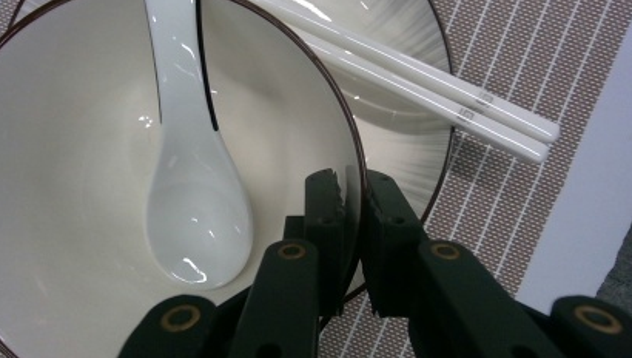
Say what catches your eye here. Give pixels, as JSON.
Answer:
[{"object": "bowl", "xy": [74, 249]}]

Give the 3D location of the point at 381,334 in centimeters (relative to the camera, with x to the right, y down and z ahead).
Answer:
(3.1, 7.3, 15.7)

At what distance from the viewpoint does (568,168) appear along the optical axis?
0.154 metres

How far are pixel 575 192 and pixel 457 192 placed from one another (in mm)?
54

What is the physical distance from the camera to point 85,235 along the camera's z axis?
126 mm

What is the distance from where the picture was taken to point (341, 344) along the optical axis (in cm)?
15.8

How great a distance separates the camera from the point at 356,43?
5.49 inches

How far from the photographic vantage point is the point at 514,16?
15.5 cm

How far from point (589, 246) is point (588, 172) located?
0.034m

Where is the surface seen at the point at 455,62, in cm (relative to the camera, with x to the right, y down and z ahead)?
(6.6, -5.5, 15.7)

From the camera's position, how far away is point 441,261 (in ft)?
0.220

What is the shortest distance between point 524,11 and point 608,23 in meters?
0.038

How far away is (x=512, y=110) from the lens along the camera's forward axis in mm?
118

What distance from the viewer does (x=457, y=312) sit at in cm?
5.4

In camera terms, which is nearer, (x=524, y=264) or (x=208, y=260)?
(x=208, y=260)
